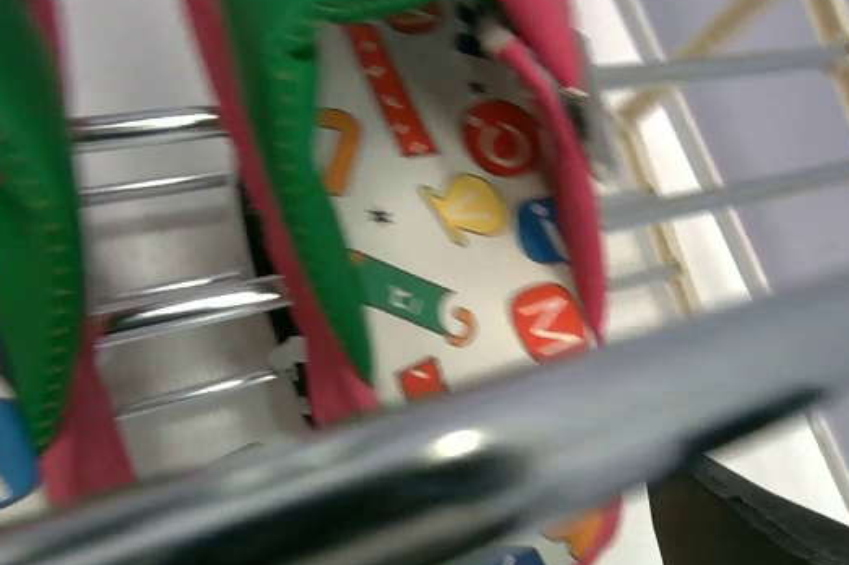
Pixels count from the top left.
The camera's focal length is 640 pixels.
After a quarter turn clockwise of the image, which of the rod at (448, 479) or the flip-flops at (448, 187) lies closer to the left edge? the rod
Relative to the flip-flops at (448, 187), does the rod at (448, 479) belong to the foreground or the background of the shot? the foreground
